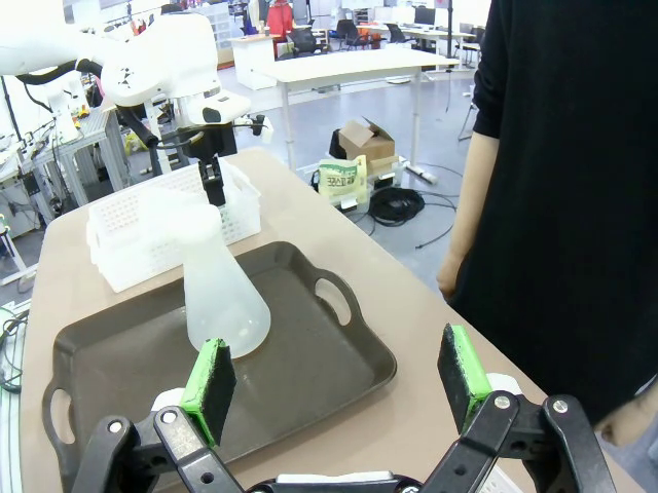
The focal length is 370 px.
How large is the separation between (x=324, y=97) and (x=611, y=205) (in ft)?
15.73

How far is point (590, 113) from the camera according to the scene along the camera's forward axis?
286 millimetres

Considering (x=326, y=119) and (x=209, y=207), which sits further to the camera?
(x=326, y=119)

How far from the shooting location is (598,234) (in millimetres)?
322

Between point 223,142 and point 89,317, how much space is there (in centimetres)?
33.0

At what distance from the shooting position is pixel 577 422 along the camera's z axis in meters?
0.07

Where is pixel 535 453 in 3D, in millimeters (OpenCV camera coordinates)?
(57, 55, 82)

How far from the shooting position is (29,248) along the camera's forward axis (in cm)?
226.2

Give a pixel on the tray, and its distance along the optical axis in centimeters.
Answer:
[309,354], 42.4 centimeters

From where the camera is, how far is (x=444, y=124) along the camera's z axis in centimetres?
359.6

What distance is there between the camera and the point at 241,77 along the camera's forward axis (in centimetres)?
517.8

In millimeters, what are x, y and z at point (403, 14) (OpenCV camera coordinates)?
(1435, -4715, 6133)

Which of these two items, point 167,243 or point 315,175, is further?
point 315,175

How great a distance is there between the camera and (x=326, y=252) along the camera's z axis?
1.889 feet

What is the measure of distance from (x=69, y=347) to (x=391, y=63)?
2.15 meters

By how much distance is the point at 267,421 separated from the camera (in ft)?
1.17

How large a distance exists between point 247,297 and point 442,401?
243 mm
